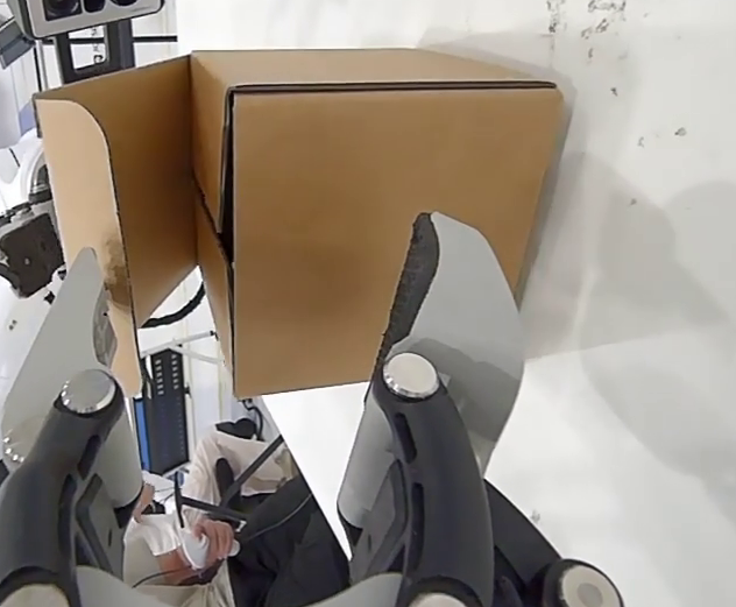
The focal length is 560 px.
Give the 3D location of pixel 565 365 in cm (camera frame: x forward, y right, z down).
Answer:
(15.9, 5.0, 1.6)

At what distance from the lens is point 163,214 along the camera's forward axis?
14.6 centimetres

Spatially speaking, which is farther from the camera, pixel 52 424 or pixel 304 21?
pixel 304 21

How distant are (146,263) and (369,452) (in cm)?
8.1

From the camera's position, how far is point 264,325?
139 mm

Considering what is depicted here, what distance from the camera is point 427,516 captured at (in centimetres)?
7.3

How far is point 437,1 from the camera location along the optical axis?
0.18m

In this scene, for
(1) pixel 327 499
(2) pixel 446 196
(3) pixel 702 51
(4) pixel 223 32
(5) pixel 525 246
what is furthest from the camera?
(4) pixel 223 32

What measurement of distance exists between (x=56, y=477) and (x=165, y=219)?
9.1 cm

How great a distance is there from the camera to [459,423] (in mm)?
85

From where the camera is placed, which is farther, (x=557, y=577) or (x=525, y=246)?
(x=525, y=246)

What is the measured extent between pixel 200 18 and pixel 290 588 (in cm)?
95.1

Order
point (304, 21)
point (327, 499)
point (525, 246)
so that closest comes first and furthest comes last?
point (525, 246), point (304, 21), point (327, 499)

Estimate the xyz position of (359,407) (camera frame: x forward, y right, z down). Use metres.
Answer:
(0.286, -0.007, 0.050)

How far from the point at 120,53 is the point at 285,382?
0.20 m

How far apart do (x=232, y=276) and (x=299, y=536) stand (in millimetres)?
1035

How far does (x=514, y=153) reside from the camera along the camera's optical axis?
135 millimetres

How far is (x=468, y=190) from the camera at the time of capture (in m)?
0.14

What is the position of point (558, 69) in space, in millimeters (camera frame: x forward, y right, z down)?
(141, 47, -58)

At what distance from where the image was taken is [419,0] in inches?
7.33

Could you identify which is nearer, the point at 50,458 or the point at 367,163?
the point at 50,458

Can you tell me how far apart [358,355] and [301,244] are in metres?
0.04

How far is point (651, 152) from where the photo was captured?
0.12m
